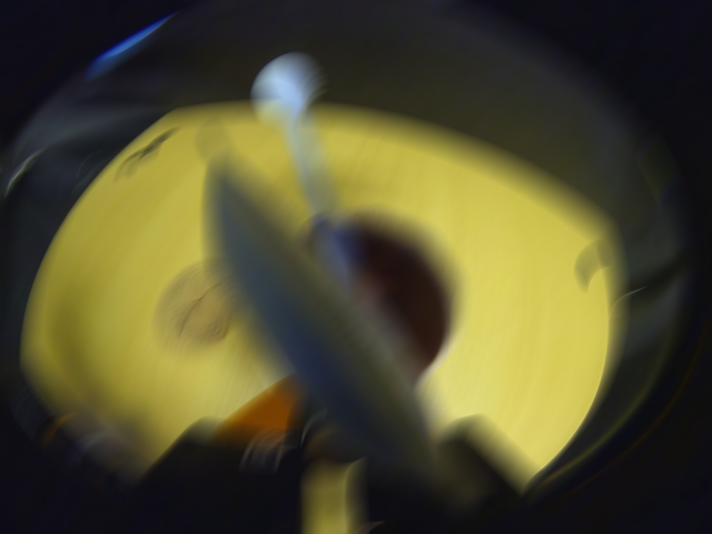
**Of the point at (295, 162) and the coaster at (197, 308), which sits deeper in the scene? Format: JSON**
{"value": "point at (295, 162)"}

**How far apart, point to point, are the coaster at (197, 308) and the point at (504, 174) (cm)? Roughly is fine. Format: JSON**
{"value_cm": 48}

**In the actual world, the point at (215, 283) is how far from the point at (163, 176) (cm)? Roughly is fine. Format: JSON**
{"value_cm": 25}

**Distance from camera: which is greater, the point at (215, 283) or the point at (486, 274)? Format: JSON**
{"value": "point at (486, 274)"}

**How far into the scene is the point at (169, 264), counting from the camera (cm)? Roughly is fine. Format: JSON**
{"value_cm": 21}

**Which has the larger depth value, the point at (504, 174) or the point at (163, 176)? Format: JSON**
{"value": "point at (504, 174)"}

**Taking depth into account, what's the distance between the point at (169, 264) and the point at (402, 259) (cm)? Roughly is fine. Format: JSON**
{"value_cm": 25}

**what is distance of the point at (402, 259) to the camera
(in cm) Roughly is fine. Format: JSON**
{"value_cm": 10}

